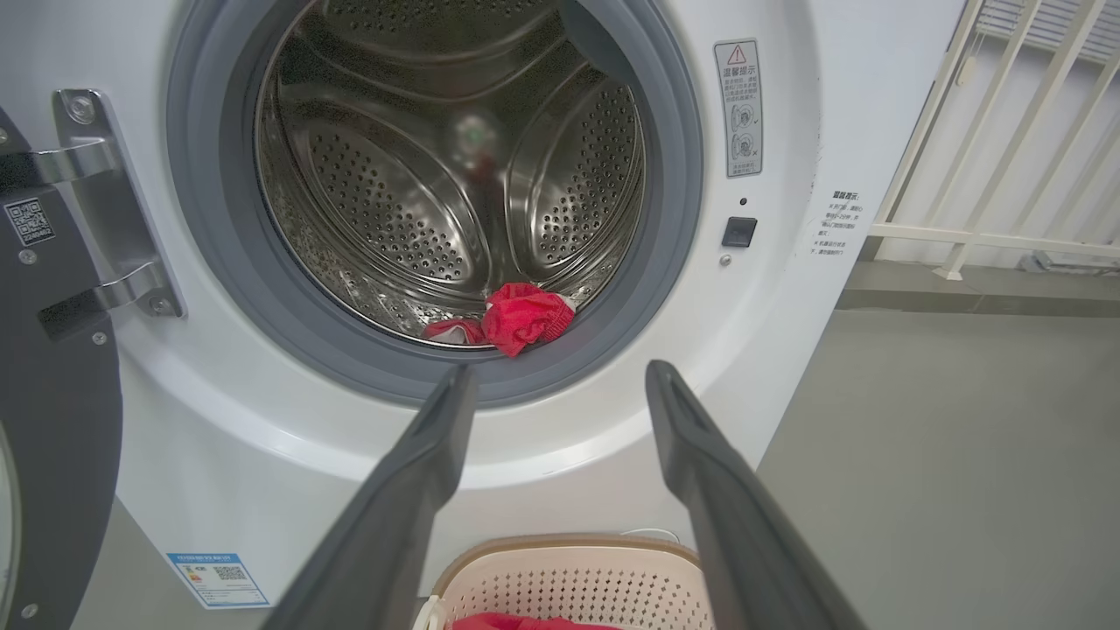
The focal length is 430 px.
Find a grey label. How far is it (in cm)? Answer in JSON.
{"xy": [739, 107], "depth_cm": 27.0}
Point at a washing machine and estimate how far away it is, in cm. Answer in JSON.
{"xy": [840, 122], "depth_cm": 26.5}
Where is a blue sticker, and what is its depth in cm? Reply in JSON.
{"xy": [217, 579], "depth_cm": 43.0}
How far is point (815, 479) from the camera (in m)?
0.752
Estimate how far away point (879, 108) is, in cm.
26.3
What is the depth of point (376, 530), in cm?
6.6
